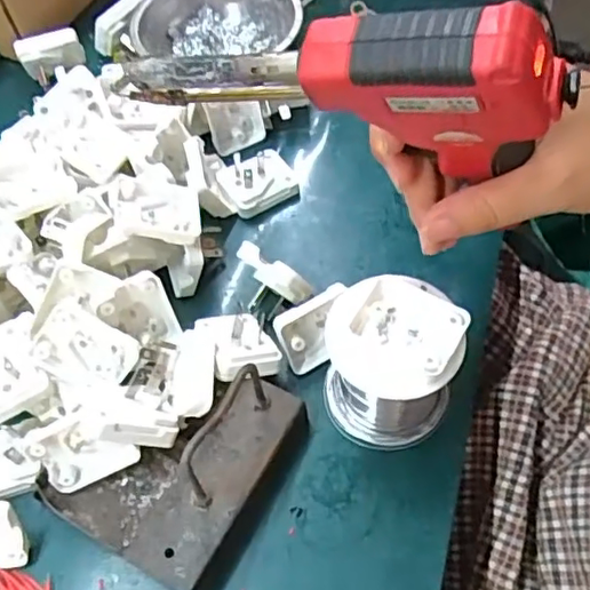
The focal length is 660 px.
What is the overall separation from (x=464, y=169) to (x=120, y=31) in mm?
351

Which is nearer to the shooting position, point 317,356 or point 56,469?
point 56,469

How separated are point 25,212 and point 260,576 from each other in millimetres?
246

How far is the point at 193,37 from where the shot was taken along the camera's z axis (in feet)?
1.726

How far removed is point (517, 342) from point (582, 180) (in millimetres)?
198

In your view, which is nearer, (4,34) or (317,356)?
(317,356)

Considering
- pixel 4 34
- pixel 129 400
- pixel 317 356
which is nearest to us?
pixel 129 400

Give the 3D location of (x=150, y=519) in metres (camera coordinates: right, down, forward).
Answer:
(-0.070, 0.109, 0.316)

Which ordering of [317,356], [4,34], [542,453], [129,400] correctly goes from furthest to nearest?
[4,34], [542,453], [317,356], [129,400]

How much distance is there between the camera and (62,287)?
13.81 inches

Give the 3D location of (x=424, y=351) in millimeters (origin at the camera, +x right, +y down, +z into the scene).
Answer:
(61, 27, 306)

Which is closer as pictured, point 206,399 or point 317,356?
point 206,399

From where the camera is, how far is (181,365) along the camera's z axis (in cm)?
34.0

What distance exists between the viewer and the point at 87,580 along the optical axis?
1.055 ft

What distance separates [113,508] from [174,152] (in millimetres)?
229

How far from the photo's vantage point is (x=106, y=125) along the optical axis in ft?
1.391

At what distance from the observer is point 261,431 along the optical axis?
0.336m

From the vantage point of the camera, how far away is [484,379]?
436 mm

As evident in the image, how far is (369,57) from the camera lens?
9.00 inches

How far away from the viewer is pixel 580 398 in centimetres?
43.3

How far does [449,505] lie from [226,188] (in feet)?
0.786

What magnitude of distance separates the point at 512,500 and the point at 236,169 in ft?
0.885

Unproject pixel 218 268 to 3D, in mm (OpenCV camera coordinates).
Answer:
(-49, -17, 418)
